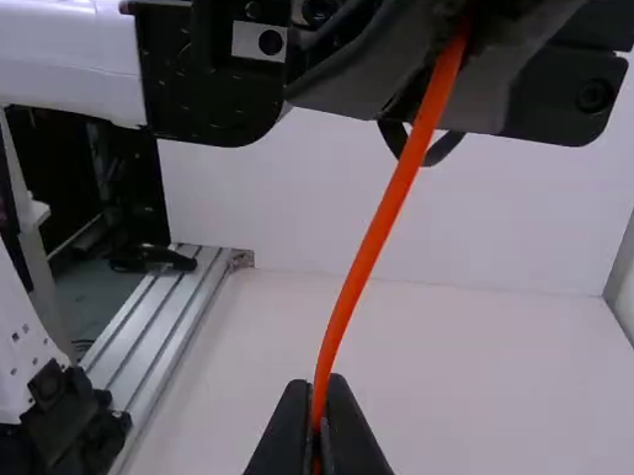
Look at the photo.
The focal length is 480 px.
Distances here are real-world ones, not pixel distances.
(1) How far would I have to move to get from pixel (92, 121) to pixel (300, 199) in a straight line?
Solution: The real-world distance between pixel (92, 121) and pixel (300, 199) is approximately 154.2 cm.
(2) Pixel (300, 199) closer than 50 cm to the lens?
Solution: no
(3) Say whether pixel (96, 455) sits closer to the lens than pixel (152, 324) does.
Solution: yes
